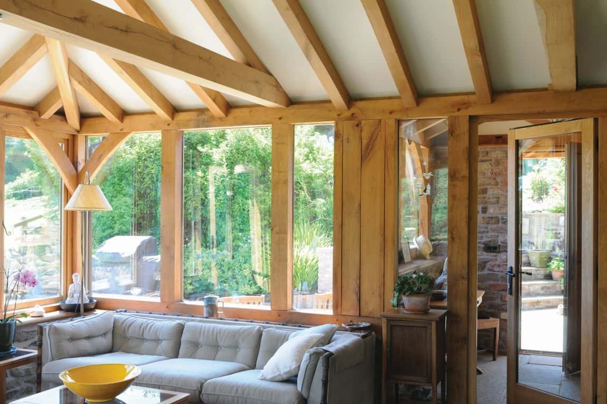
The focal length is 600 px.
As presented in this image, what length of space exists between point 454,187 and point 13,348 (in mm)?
3784

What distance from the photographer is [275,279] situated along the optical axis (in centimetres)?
542

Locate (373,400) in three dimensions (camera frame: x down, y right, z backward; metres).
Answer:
(1.60, 0.57, -4.87)

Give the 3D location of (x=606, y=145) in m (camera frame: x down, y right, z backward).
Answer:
(-0.42, 2.24, -4.43)

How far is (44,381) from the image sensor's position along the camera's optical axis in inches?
195

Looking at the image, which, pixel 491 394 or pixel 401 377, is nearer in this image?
pixel 401 377

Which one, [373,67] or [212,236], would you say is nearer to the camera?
[373,67]

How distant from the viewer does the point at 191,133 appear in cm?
594

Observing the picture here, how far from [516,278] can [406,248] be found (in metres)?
1.00

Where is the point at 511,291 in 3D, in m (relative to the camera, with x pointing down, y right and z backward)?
(0.77, 1.79, -5.18)

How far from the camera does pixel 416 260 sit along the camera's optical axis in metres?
5.03

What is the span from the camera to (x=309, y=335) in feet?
14.4

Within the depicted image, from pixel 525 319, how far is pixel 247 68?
3.13 m

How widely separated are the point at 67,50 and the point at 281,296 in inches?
116

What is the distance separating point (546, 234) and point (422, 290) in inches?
47.9

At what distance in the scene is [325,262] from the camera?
17.4 ft

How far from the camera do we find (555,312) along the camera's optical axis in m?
4.95

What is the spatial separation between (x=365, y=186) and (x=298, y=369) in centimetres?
167

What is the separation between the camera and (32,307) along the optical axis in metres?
5.82

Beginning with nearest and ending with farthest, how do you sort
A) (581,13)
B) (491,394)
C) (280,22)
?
1. (581,13)
2. (280,22)
3. (491,394)

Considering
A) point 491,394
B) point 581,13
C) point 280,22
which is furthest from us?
point 491,394

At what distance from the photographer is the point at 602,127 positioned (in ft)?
14.6

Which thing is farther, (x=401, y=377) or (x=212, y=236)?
(x=212, y=236)
